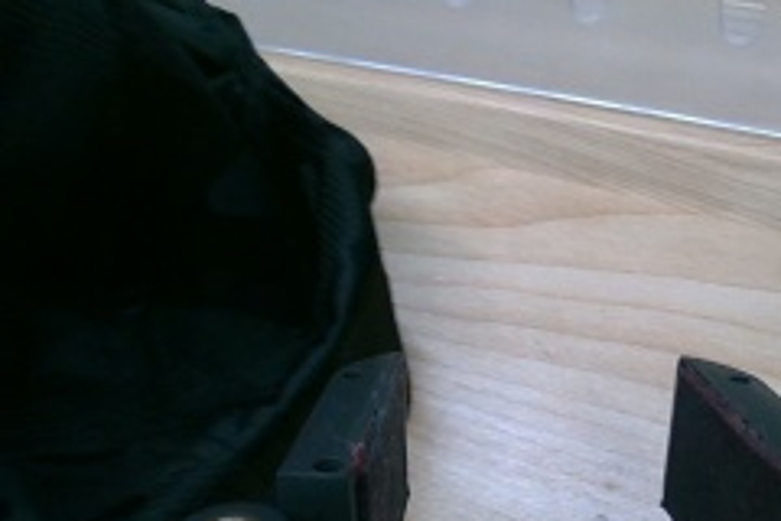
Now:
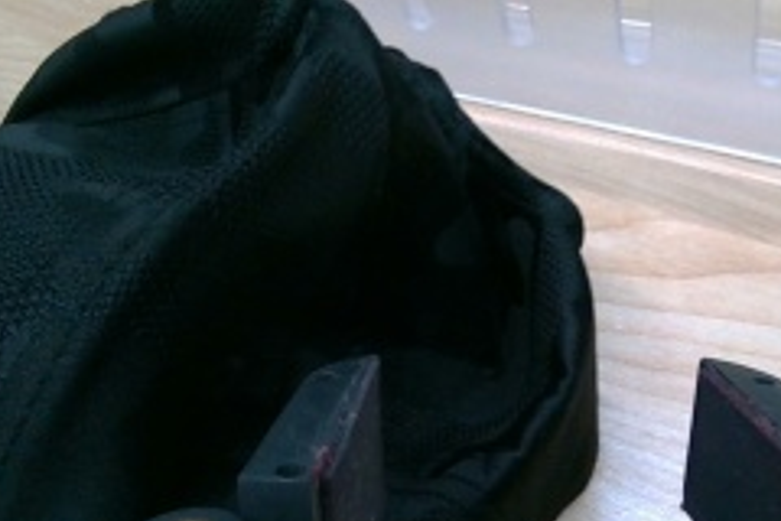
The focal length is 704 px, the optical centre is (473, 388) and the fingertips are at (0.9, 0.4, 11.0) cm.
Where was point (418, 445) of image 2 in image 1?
[207, 411]
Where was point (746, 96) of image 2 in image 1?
[570, 38]
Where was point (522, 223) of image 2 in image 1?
[309, 167]
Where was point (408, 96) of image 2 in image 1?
[148, 25]
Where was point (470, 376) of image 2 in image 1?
[274, 336]
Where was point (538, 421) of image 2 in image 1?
[303, 372]
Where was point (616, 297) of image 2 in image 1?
[439, 249]
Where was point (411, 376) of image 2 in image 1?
[204, 339]
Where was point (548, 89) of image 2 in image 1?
[381, 41]
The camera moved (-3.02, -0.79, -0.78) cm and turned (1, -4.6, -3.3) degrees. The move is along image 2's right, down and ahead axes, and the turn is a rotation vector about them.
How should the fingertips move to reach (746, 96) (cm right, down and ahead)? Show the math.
In image 1: (570, 38)
Lens distortion: small
With the camera's turn undone = (570, 38) rotated by (-1, 4.6, 3.3) degrees = (647, 56)
Disparity in x = 647 − 746 = -99 px
Pixels from centre = 647 − 473 = 174 px
Depth = (focal length × move right − pixels from centre × move ahead) / disparity = (704 × (-3.02) − 174 × (-0.78)) / (-99) = (-2126.08 − (-135.72)) / (-99) = -1990.36 / (-99) = 20.1 cm
Right of the camera = (x − centre x) × depth / focal length = (746 − 473) × 20.1 / 704 = 7.8 cm
Down from the camera = (y − centre y) × depth / focal length = (96 − 388) × 20.1 / 704 = -8.3 cm
Offset = (right, down, depth) − fingertips = (7.8, -8.3, 20.1) − (0.9, 0.4, 11.0) = (6.9, -8.7, 9.1) cm
Is that point where the fingertips would close? no
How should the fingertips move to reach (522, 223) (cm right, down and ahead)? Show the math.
In image 1: (309, 167)
Lens distortion: small
With the camera's turn undone = (309, 167) rotated by (-1, 4.6, 3.3) degrees = (381, 176)
Disparity in x = 381 − 522 = -141 px
Pixels from centre = 381 − 473 = -92 px
Depth = (focal length × move right − pixels from centre × move ahead) / disparity = (704 × (-3.02) − (-92) × (-0.78)) / (-141) = (-2126.08 − 71.76) / (-141) = -2197.84 / (-141) = 15.6 cm
Right of the camera = (x − centre x) × depth / focal length = (522 − 473) × 15.6 / 704 = 1.1 cm
Down from the camera = (y − centre y) × depth / focal length = (223 − 388) × 15.6 / 704 = -3.7 cm
Offset = (right, down, depth) − fingertips = (1.1, -3.7, 15.6) − (0.9, 0.4, 11.0) = (0.2, -4.1, 4.6) cm
Is that point where the fingertips would close? no
